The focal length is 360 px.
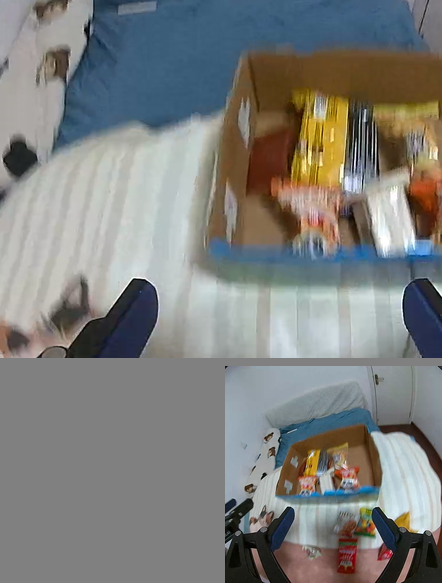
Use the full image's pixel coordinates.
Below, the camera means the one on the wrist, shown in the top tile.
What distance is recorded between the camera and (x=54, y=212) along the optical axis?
16.30 inches

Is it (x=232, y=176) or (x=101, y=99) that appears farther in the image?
(x=101, y=99)

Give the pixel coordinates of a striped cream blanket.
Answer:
[114,230]

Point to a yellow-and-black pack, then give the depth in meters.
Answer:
(323,147), 0.382 meters

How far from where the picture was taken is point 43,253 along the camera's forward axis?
1.269ft

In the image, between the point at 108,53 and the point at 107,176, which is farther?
the point at 108,53

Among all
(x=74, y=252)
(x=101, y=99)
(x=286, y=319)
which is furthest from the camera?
(x=101, y=99)

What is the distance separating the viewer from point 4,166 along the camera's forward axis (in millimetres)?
791

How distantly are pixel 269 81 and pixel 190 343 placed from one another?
0.314m

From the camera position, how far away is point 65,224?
40.0 centimetres

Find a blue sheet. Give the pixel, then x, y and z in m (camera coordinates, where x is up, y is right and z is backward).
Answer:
(217, 45), at (0.442, -0.021, -1.128)

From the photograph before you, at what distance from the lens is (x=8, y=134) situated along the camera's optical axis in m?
0.856

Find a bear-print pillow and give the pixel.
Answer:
[26,103]

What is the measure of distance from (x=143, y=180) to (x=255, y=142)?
146 mm

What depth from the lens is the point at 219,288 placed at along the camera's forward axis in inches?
13.56

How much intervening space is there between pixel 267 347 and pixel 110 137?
0.363 meters

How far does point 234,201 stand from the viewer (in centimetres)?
36.4

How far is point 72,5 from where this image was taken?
3.782 feet

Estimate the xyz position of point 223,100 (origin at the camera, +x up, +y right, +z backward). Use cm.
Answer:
(21.9, 0.4, -98.3)

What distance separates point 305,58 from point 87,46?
106.0 cm

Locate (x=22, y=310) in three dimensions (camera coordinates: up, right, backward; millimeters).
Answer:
(-149, -237, -349)
